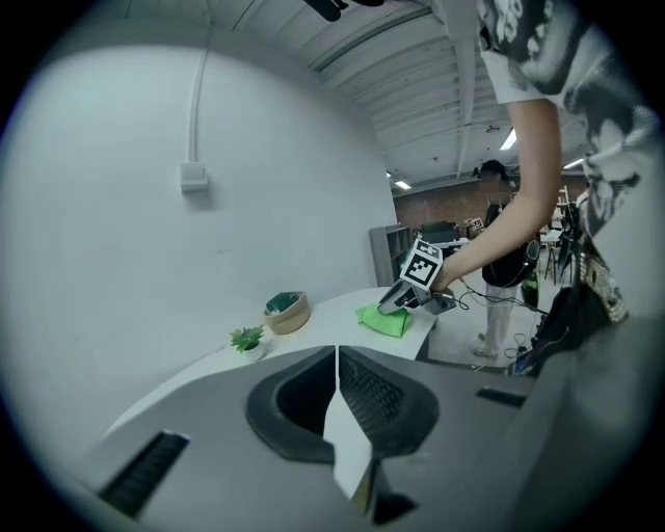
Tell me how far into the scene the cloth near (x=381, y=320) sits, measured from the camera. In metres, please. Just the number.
0.398
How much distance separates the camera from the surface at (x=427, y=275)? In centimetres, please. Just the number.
29.2
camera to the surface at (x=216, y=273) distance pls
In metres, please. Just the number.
0.454
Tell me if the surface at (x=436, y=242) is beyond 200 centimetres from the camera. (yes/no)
Yes
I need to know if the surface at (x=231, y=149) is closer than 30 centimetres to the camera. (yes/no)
No
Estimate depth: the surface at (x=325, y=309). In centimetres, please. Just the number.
62.7
